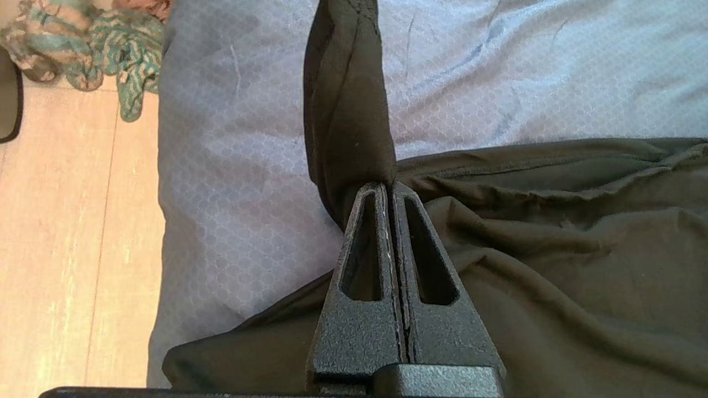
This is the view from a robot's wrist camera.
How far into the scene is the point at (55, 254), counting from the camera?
75.6 cm.

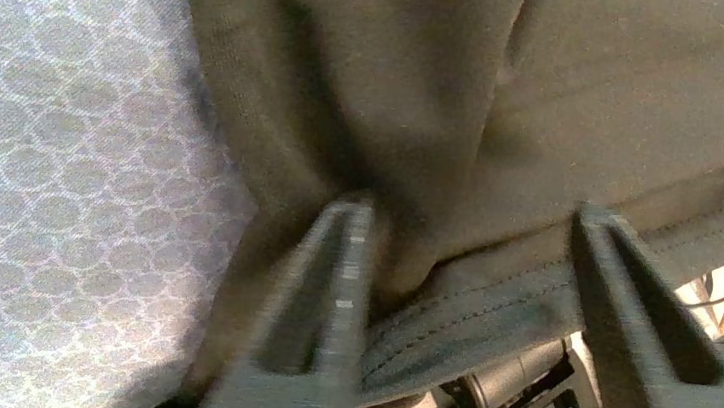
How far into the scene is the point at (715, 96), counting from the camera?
13.4 cm.

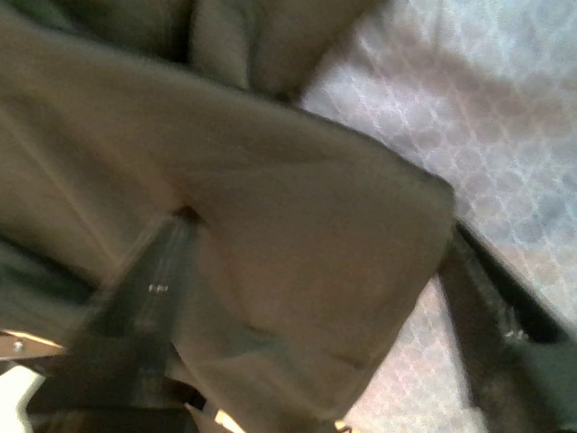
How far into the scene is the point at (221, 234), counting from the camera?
12.5 cm.

